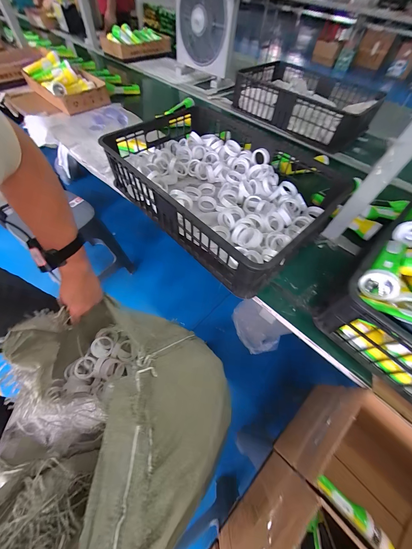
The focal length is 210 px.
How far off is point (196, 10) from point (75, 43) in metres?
1.127

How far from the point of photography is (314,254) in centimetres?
56.7

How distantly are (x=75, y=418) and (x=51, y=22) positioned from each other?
2.530m

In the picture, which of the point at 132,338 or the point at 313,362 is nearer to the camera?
the point at 132,338

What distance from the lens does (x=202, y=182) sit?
0.679m

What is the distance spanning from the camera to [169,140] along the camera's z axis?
27.50 inches

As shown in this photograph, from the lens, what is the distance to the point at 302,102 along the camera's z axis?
780 millimetres

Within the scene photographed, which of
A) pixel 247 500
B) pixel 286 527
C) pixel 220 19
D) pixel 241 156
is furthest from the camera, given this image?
pixel 220 19

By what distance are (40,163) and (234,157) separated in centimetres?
53.7

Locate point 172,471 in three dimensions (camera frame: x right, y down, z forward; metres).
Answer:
(-0.050, 0.298, 0.313)

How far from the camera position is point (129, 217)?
52.19 inches

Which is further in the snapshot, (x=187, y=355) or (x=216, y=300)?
(x=216, y=300)

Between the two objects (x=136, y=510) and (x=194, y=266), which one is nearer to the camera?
(x=136, y=510)

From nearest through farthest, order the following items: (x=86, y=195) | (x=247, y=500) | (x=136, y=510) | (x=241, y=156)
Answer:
(x=136, y=510), (x=247, y=500), (x=241, y=156), (x=86, y=195)

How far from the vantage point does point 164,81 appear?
1.157 m

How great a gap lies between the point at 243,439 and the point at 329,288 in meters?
0.804

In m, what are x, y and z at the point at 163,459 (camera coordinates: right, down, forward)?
(-0.065, 0.285, 0.320)

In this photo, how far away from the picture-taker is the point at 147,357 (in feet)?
1.394

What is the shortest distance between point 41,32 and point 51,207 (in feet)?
6.773

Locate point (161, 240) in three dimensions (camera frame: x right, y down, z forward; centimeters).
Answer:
(-30.2, -22.8, 140.5)

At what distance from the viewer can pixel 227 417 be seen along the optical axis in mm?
542

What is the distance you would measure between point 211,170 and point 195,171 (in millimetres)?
61

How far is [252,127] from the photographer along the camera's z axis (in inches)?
37.32
